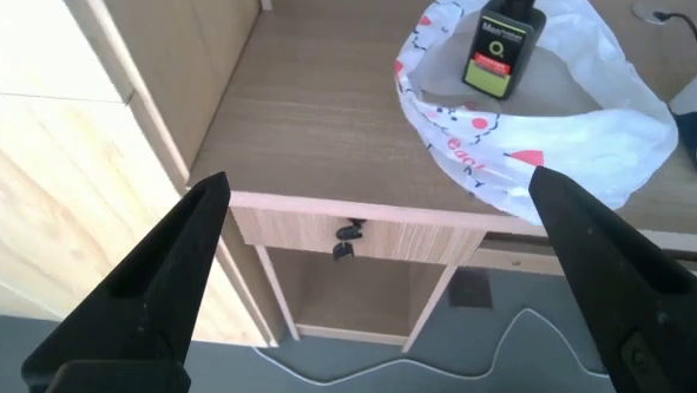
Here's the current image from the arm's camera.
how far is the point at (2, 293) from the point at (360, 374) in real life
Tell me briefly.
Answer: 79.4 centimetres or so.
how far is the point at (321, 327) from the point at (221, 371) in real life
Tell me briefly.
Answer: 27.1 centimetres or so.
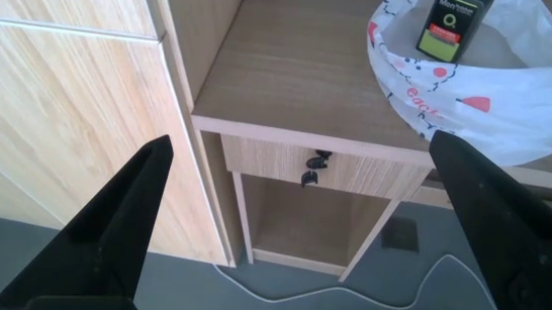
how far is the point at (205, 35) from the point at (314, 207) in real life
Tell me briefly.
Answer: 66.6 centimetres or so.
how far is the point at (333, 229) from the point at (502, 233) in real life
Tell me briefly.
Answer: 89.3 centimetres or so.
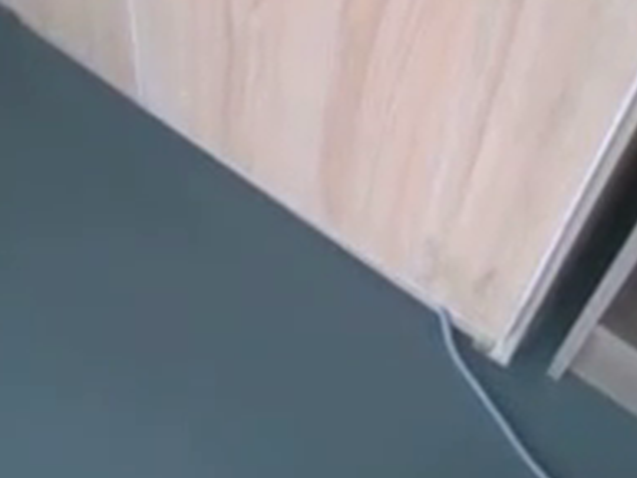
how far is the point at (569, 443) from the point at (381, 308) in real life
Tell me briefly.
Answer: 21.5 centimetres or so.
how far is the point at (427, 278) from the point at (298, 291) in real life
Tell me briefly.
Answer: 15.0 centimetres or so.
